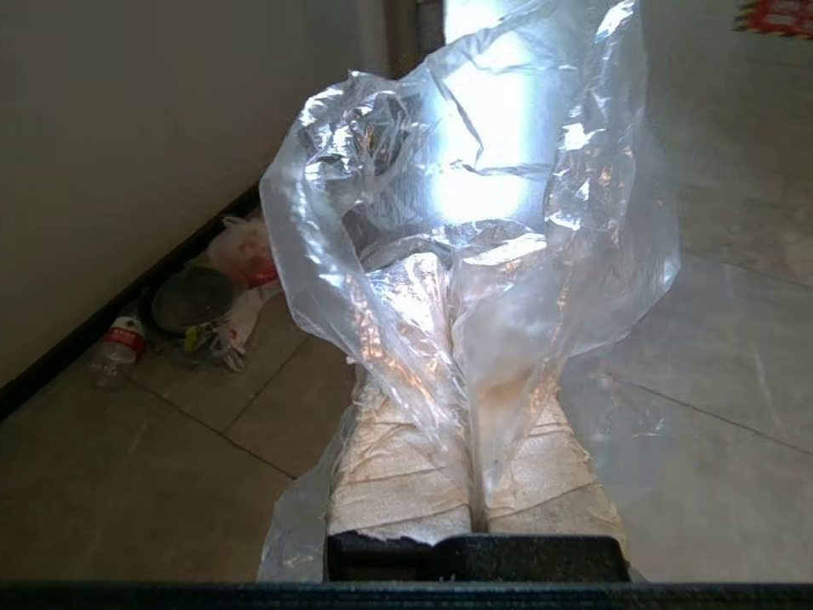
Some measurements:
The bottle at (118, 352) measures 7 cm across.
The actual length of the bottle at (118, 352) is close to 15 cm.
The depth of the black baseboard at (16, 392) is 95 cm.
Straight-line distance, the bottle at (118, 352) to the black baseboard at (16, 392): 18 cm.
